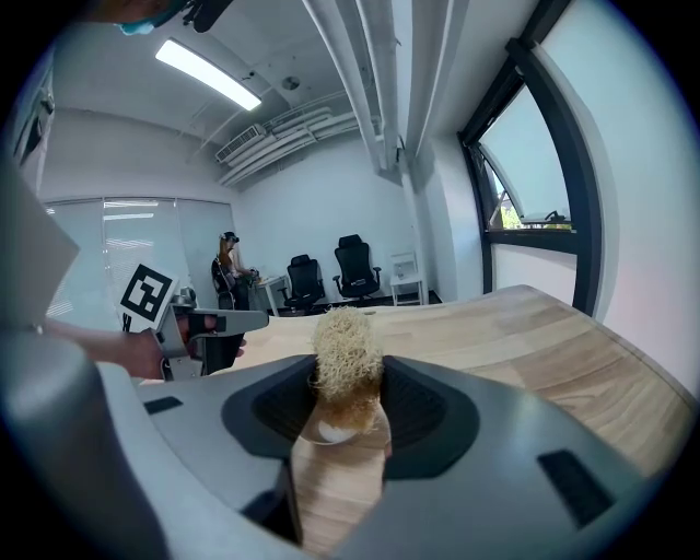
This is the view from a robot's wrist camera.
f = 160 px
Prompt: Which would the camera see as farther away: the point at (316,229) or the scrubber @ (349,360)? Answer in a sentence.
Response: From the camera's viewpoint, the farther of the point at (316,229) and the scrubber @ (349,360) is the point at (316,229).

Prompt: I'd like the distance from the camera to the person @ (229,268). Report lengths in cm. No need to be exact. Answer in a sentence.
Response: The camera sees the person @ (229,268) at a depth of 226 cm.

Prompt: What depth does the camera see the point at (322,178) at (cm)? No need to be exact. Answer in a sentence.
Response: The point at (322,178) appears at a camera distance of 242 cm.

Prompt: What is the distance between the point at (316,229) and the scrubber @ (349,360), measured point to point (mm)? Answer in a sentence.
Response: The actual distance between the point at (316,229) and the scrubber @ (349,360) is close to 2702 mm.

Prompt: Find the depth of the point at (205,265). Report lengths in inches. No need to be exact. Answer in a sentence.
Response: Along the camera's viewing axis, the point at (205,265) is 87 in out.

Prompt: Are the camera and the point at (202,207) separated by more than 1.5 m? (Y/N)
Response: Y

